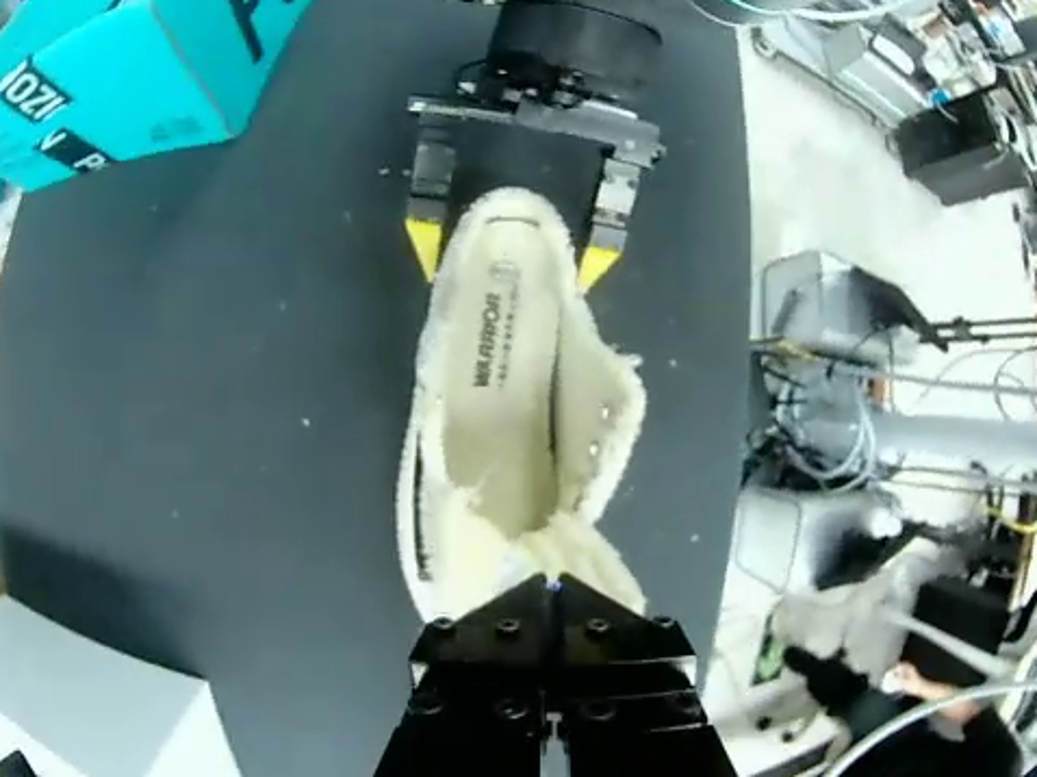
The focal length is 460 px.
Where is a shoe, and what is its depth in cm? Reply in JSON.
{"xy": [526, 419], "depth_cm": 24.8}
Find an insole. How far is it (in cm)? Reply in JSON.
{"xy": [506, 300], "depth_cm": 24.5}
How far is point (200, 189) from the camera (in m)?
0.211
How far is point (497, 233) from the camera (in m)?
0.239
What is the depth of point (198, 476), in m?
0.225
